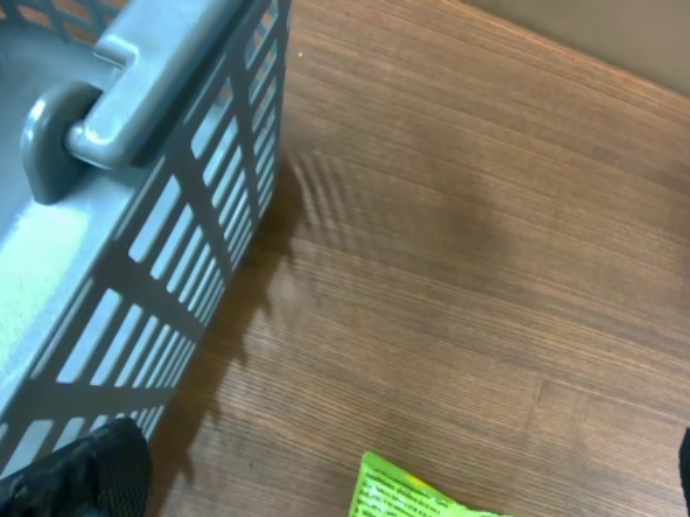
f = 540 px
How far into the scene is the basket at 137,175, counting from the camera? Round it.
14 cm

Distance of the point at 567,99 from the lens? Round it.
43 cm

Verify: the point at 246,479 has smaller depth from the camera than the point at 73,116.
no

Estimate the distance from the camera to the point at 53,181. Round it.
13 cm

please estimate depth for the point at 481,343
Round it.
37 cm

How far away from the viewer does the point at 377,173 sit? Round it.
40 cm

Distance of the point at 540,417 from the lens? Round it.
35 cm

